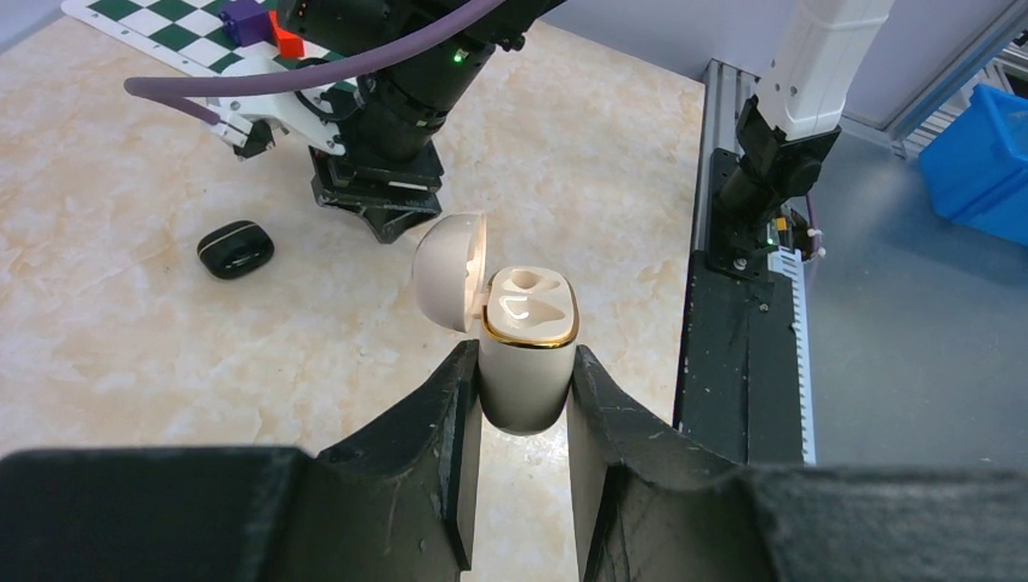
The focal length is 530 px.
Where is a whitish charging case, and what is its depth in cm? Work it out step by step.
Position in the image: (523, 303)
Endpoints: (446, 217), (562, 406)
Size in the image = √((562 - 446)² + (406 - 217)²) = 222 px
Real size ≈ 5.2 cm
Depth = focal length · real size / size in the image = 530 · 5.2 / 222 = 12.4 cm
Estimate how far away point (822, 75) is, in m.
0.423
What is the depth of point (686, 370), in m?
0.480
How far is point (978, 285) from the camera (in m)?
0.643
